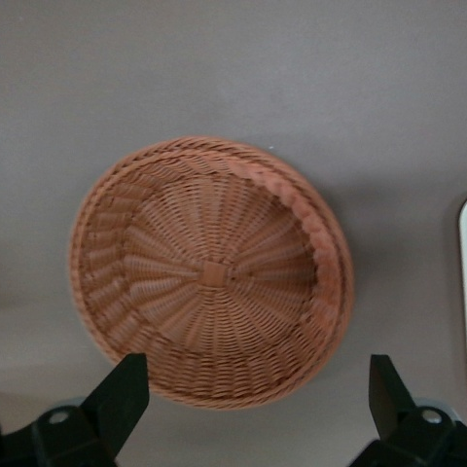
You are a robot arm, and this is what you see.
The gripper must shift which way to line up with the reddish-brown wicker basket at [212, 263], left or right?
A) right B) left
B
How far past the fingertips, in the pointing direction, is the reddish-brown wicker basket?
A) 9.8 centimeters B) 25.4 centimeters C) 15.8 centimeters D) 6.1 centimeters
B
